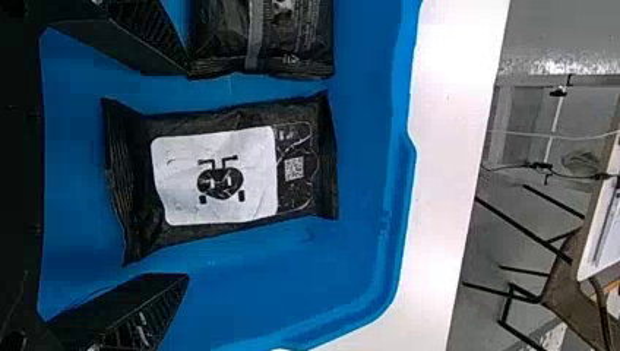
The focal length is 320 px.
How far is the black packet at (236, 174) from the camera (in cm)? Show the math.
Actual size ~ 13.5 cm
Edge pixels: (108, 181), (336, 170)
Size in pixels = sqrt((336 - 108)**2 + (181 - 170)**2) = 228 px
Depth = focal length * actual size / size in pixels = 320 * 13.5 / 228 = 18.9 cm
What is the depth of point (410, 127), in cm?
28.3
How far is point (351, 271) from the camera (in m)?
0.22
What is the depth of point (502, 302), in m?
2.17
